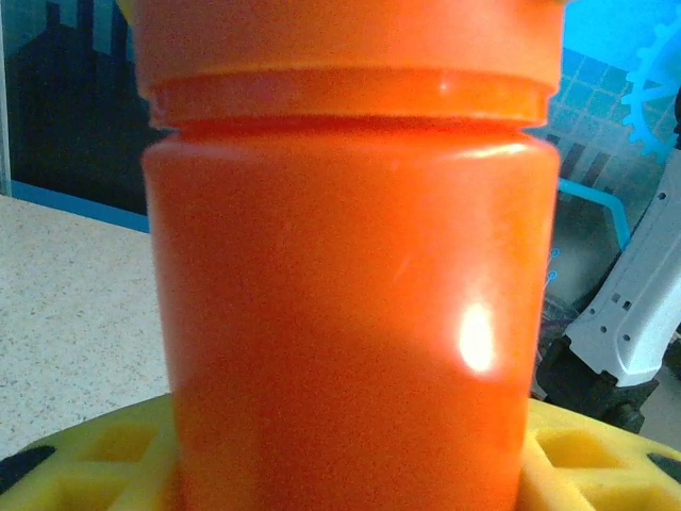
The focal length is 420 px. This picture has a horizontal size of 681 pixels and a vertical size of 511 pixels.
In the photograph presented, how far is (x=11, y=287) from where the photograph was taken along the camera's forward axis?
429 millimetres

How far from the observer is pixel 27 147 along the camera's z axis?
606 mm

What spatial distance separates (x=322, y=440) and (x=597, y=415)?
0.39 m

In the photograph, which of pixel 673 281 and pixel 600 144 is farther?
pixel 600 144

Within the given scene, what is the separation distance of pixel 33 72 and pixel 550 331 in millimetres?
806

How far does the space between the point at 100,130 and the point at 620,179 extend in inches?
30.76

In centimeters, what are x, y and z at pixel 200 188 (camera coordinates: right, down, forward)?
(-1.6, -0.7, 4.6)

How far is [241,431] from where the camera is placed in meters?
0.05

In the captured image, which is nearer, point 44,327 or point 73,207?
point 44,327

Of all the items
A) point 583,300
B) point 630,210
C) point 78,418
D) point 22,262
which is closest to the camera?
point 78,418

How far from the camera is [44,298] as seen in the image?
0.43 metres

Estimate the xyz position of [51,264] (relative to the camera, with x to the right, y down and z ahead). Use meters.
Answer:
(-0.338, 0.011, 0.480)

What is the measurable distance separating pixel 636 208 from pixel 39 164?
92.7 centimetres

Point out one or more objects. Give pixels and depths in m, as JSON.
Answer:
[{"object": "orange bottle", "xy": [476, 339], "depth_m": 0.049}]

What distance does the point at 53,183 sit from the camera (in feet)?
2.08

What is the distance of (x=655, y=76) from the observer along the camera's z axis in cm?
56.4

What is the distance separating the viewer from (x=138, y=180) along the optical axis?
0.63 meters

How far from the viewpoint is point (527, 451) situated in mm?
62
